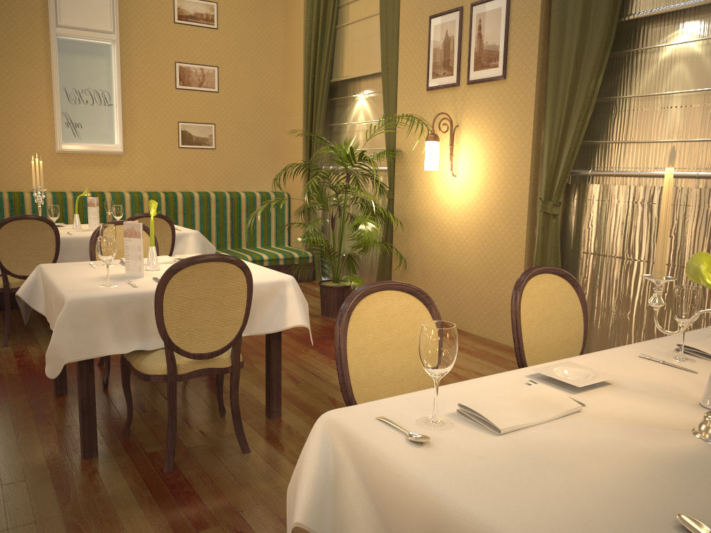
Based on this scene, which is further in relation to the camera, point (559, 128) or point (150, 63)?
point (150, 63)

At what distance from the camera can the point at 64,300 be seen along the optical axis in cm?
264

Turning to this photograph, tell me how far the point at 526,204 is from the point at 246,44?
4346 mm

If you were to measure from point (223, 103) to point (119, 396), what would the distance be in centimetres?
457

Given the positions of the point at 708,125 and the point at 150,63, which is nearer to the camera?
the point at 708,125

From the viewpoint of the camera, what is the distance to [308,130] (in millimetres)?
7158

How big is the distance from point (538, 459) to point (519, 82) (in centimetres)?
379

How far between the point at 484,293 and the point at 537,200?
0.86 m

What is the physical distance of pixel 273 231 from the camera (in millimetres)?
7616

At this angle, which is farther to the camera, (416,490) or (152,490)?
(152,490)

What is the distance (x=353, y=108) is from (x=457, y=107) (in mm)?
1993

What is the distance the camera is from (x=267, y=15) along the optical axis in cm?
737

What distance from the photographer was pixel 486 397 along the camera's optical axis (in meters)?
1.55

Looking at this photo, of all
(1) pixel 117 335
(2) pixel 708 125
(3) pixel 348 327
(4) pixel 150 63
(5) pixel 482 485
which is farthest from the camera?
(4) pixel 150 63

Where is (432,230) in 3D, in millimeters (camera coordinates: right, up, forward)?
(676, 321, 5429)

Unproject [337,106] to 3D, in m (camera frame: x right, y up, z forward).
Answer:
(-0.21, 1.84, 7.07)

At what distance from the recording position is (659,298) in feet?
4.34

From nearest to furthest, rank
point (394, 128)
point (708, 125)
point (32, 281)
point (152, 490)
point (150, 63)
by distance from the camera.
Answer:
1. point (152, 490)
2. point (32, 281)
3. point (708, 125)
4. point (394, 128)
5. point (150, 63)

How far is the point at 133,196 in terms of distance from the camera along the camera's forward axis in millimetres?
6665

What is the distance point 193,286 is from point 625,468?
1.88 metres

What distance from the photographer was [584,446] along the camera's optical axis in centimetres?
128

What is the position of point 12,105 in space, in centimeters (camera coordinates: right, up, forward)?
(-339, 159, 609)

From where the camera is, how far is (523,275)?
237 cm
